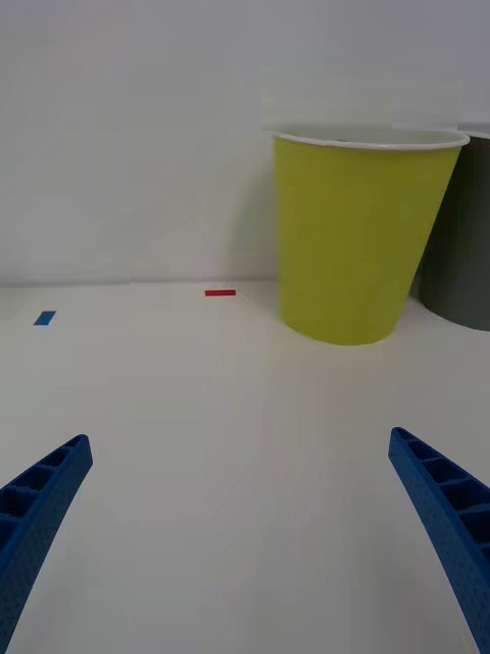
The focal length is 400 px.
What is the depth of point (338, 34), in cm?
47.7
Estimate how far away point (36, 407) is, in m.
0.396
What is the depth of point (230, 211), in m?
0.581
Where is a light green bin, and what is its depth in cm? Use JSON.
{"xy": [357, 240], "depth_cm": 41.0}
